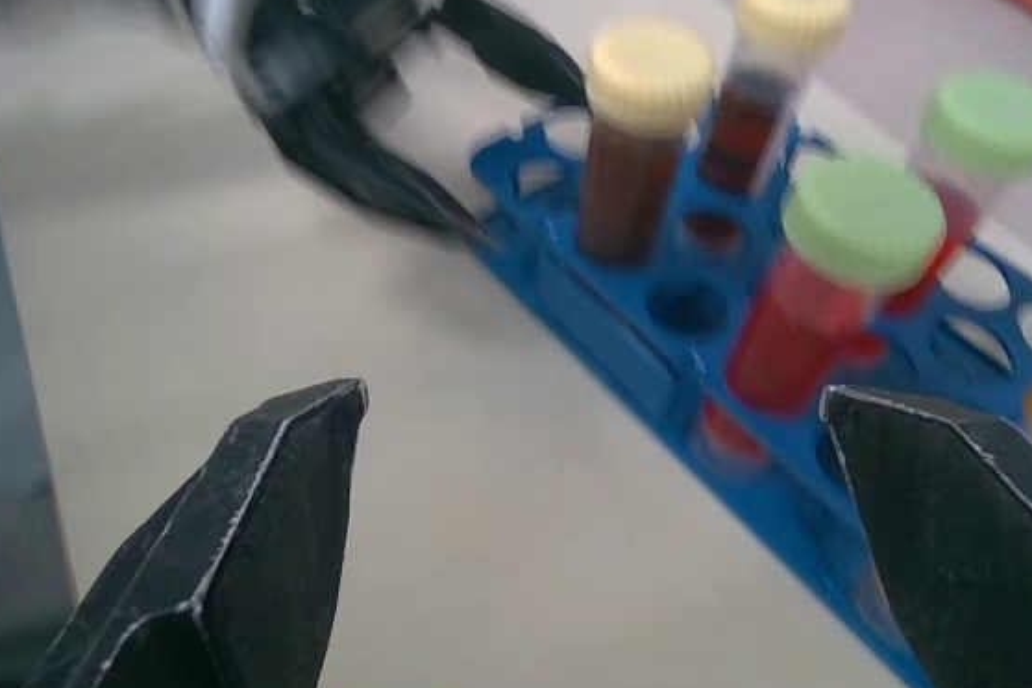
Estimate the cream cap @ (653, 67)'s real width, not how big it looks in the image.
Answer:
3.4 cm, roughly.
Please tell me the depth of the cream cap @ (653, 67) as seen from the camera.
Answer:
It's about 19.7 cm away.
